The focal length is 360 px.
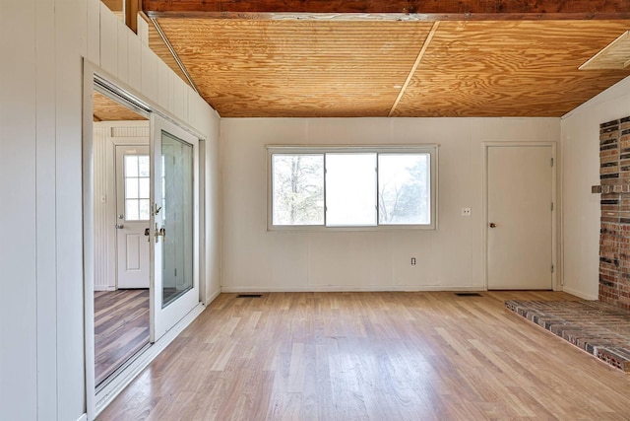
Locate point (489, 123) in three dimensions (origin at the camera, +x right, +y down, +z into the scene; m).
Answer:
(2.46, -1.22, 5.11)

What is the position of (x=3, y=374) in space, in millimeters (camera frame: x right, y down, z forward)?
(-1246, 653, 1450)

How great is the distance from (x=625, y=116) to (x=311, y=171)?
12.2 feet

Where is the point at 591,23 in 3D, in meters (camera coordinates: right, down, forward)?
(2.39, -1.62, 3.13)

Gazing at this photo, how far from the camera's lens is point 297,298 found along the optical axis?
187 inches

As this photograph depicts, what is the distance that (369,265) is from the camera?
16.7 feet

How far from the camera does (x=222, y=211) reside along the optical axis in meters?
5.09

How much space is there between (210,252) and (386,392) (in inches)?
115

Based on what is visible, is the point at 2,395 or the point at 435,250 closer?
the point at 2,395

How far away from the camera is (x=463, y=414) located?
209cm

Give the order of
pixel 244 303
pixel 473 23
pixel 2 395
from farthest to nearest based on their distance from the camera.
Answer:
pixel 244 303, pixel 473 23, pixel 2 395

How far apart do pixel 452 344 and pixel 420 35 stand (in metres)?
2.76

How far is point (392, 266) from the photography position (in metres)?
5.11

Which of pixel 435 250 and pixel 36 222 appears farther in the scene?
pixel 435 250

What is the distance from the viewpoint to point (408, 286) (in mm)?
5094

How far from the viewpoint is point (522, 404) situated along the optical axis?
2.19 m

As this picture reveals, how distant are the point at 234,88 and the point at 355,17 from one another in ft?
6.13

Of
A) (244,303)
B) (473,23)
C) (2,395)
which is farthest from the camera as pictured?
(244,303)

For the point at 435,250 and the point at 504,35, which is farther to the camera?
the point at 435,250

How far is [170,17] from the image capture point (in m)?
2.83

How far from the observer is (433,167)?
16.6ft

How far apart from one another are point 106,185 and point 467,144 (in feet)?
16.9

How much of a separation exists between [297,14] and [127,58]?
4.13ft
